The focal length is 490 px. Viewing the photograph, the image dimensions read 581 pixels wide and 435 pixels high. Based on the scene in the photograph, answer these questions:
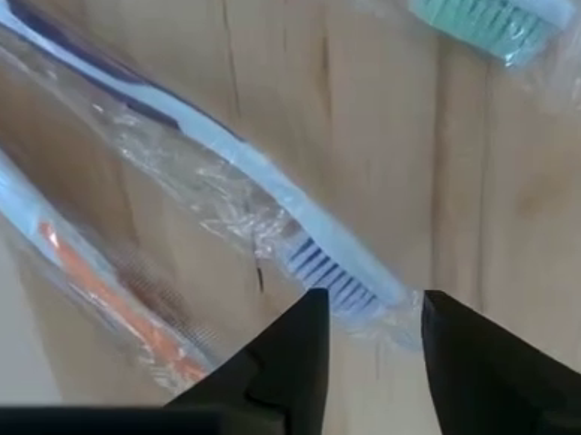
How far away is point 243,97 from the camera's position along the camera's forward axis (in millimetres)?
115

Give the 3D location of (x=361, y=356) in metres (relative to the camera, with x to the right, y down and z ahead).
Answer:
(0.021, 0.040, 0.138)

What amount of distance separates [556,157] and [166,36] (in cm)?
9.5

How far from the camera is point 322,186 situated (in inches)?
4.77

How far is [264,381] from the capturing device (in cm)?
6.5

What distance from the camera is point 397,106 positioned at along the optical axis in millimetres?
112

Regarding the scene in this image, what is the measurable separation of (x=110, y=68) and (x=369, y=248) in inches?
2.96

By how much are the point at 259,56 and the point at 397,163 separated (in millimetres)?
41

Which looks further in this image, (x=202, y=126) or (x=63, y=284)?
(x=63, y=284)

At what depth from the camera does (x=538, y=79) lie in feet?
0.350

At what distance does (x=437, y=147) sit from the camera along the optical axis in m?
0.115

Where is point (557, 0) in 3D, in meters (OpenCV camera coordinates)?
(0.056, -0.045, 0.097)

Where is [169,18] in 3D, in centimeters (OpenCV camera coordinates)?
(-2.6, -4.4, 11.1)

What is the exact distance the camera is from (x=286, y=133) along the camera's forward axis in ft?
0.385

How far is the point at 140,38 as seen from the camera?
0.113 m

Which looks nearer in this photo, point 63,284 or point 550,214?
point 550,214

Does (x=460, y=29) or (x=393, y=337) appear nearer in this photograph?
(x=460, y=29)

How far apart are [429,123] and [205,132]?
0.052 metres

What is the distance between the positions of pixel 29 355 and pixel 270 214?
0.086 metres

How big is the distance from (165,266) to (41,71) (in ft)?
0.182

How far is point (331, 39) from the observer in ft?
0.357
